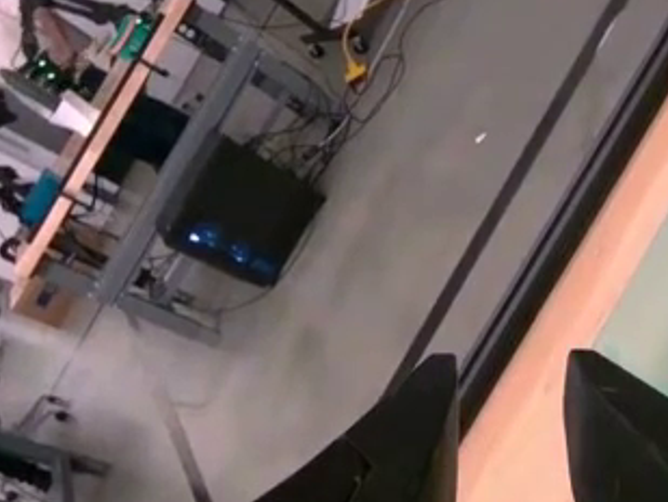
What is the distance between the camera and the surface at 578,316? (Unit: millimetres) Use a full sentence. The depth of the surface at 578,316 is 434 mm.
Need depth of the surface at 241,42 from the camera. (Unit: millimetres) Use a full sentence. From the lens, the surface at 241,42 is about 3115 mm away.
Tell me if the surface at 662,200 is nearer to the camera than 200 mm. No.
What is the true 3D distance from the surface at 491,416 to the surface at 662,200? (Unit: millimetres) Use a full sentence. The surface at 491,416 and the surface at 662,200 sit about 180 mm from each other.
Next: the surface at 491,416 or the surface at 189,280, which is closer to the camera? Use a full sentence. Of the two, the surface at 491,416 and the surface at 189,280, the one nearest the camera is the surface at 491,416.
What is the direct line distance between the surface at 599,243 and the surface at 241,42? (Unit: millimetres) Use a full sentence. The surface at 599,243 and the surface at 241,42 sit about 2869 mm from each other.
